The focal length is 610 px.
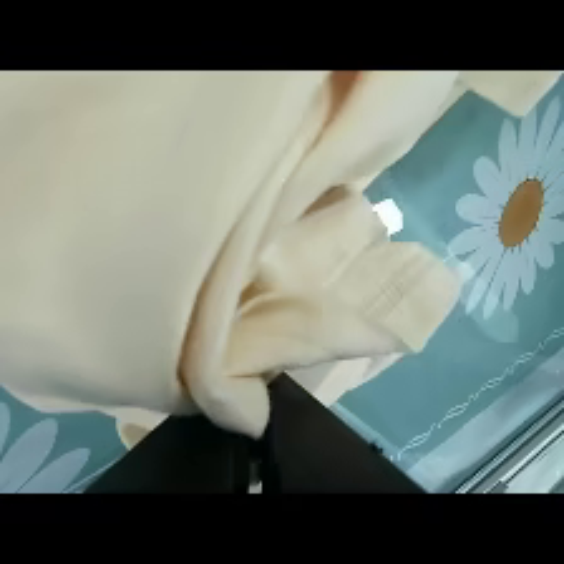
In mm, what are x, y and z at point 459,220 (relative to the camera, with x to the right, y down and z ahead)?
(97, -35, 297)

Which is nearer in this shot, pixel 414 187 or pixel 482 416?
pixel 414 187

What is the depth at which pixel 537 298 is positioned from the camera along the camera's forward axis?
1.239 feet

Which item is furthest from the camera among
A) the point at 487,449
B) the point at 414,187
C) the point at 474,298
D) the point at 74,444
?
the point at 487,449

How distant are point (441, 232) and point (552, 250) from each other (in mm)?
115

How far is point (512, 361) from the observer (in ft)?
1.281

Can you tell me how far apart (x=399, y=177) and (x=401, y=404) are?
0.133m

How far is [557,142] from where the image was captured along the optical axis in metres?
0.322

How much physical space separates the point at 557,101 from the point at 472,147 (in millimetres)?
66

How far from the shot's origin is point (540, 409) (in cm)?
44.5

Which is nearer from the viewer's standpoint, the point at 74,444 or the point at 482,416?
the point at 74,444

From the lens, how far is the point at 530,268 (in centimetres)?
35.7

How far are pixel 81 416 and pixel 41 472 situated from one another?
0.077 ft

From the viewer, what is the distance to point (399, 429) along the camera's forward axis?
0.341 m

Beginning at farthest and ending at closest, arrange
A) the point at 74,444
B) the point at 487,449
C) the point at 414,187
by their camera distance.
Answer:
1. the point at 487,449
2. the point at 414,187
3. the point at 74,444

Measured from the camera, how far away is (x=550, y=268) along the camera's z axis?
372mm

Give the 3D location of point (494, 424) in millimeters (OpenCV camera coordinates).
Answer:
(157, 90, 410)

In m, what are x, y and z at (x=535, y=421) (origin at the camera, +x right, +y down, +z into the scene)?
(0.201, 0.096, 0.446)

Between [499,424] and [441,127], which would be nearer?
[441,127]

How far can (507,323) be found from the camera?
0.367 meters

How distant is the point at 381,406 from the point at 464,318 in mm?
69

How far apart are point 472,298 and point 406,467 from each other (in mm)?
109

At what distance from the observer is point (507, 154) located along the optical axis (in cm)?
29.9
